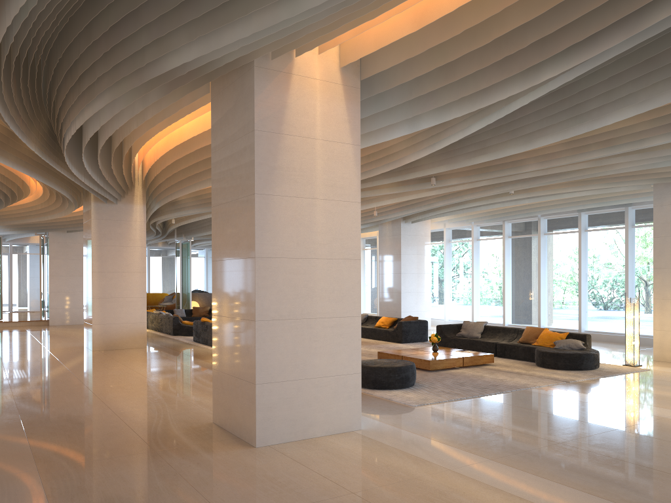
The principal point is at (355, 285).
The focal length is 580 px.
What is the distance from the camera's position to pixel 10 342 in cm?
1569

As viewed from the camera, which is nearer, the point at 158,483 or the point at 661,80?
the point at 158,483

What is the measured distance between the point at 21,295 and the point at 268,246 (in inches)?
1059

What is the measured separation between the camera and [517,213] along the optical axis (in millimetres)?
17102

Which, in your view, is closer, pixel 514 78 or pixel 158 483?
pixel 158 483

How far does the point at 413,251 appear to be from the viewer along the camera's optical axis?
19045 mm

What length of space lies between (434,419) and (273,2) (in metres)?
4.75

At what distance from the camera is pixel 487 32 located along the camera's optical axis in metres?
5.16

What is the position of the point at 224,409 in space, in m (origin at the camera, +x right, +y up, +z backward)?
(-1.45, -1.37, -6.43)

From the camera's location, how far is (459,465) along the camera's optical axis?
5.14 m

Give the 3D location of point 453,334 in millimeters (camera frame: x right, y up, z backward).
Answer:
(2301, -1164, -13713)

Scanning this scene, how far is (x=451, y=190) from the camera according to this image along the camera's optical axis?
12137 mm

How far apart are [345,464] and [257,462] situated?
0.80 meters

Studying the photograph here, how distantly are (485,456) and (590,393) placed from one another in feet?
12.2

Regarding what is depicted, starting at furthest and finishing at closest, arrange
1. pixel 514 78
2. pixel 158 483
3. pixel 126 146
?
pixel 126 146 > pixel 514 78 > pixel 158 483

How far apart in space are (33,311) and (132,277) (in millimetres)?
17286

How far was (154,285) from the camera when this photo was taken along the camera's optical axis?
103 feet

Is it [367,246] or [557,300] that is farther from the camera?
[367,246]

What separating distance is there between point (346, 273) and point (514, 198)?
8.19m

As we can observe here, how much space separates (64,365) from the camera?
11.5m

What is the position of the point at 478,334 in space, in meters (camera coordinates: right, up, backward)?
(2.83, -1.14, -13.38)

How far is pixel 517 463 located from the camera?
5208 millimetres

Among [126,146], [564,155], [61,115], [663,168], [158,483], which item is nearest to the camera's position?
[158,483]
